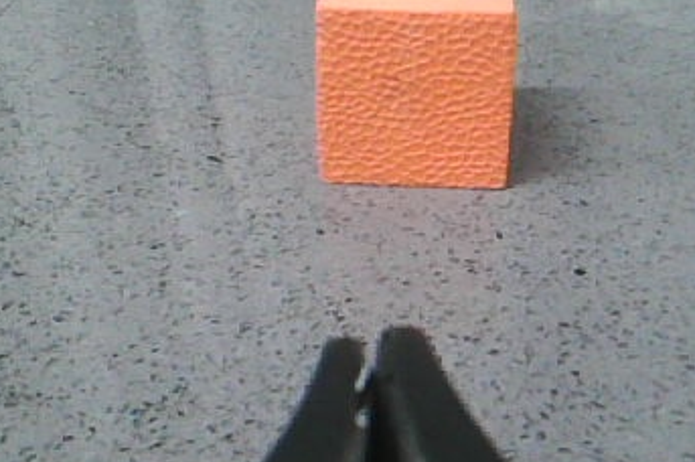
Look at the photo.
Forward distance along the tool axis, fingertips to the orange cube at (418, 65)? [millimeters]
Something like 188 millimetres.

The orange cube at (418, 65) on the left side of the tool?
No

